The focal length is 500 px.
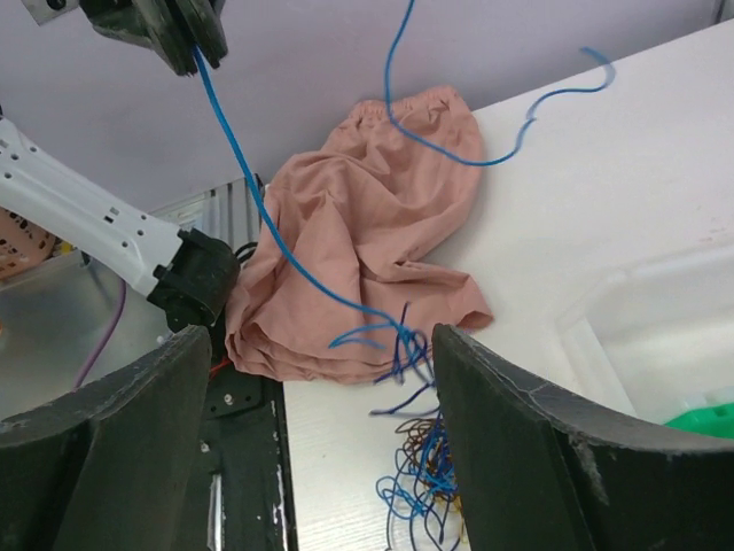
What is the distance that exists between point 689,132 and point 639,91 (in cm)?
10.1

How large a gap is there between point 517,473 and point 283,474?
1.370 ft

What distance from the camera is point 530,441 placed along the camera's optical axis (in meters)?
0.080

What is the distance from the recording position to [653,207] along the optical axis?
1.807 ft

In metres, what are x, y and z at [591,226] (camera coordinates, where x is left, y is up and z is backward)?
(-0.238, 0.052, -0.553)

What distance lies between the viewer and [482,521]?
4.07 inches

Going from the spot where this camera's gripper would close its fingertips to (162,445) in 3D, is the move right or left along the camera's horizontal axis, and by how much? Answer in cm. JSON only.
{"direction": "left", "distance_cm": 2.8}

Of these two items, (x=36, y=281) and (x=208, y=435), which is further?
(x=36, y=281)

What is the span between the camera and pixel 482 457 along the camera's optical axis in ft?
0.341

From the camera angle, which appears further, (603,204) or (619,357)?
(603,204)

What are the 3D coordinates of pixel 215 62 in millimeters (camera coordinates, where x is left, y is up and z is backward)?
(36, 50, -114)

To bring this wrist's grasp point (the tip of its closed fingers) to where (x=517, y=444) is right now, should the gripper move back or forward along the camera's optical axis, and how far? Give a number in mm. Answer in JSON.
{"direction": "back", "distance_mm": 64}

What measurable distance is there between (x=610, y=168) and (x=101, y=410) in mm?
632

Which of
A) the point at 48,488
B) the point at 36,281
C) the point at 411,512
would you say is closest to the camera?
the point at 48,488

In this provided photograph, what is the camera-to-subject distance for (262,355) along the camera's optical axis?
0.533 metres

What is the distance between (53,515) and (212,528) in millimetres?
438

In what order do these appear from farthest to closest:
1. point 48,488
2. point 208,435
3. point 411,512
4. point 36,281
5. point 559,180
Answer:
point 36,281 → point 559,180 → point 208,435 → point 411,512 → point 48,488

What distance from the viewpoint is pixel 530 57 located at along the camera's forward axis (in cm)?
74.5

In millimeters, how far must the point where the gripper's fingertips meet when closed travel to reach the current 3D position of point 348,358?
347

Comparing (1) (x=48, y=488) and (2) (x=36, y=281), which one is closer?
(1) (x=48, y=488)

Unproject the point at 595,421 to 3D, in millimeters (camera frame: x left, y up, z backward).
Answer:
(-35, -23, -79)

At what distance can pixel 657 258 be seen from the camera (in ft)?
1.670

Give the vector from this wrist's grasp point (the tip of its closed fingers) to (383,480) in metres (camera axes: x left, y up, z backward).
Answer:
(-0.029, -0.162, -0.286)

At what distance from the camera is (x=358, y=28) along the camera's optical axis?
2.166 ft

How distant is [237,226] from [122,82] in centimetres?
24.7

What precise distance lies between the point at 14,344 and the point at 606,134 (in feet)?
2.784

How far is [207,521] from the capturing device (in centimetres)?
44.2
